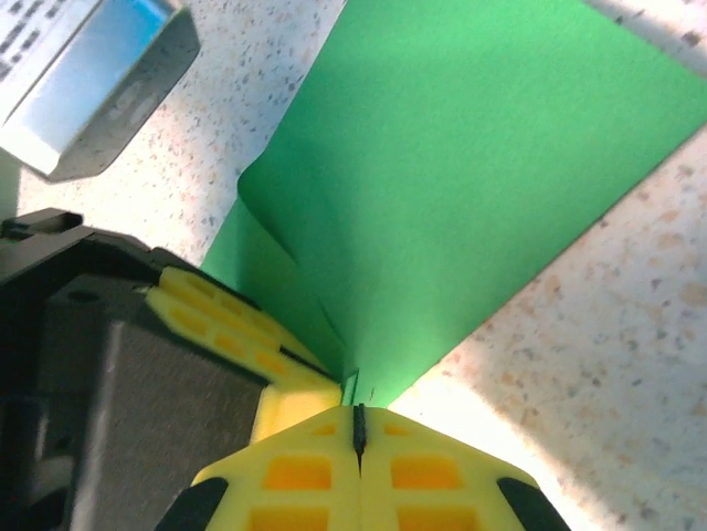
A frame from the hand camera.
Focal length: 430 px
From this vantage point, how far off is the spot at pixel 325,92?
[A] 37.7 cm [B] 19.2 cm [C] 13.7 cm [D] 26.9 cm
[C] 13.7 cm
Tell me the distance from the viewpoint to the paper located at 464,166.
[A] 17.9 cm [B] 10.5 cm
[B] 10.5 cm
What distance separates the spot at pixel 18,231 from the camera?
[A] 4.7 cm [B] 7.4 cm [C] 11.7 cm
[C] 11.7 cm
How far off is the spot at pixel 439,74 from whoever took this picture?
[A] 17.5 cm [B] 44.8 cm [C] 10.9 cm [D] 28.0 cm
[C] 10.9 cm
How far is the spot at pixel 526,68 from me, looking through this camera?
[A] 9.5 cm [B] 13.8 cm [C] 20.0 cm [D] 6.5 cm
[A] 9.5 cm
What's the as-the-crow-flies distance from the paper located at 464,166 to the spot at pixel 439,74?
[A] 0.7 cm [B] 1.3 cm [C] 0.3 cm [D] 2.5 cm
[D] 2.5 cm
